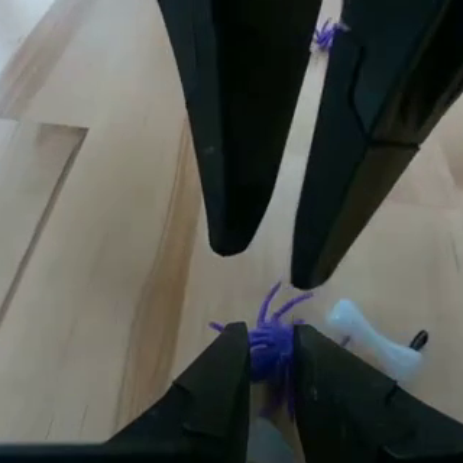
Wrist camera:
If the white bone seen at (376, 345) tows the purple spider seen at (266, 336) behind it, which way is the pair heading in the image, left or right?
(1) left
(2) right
2
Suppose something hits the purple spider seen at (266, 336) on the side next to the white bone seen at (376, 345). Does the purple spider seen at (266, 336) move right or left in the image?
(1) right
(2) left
2
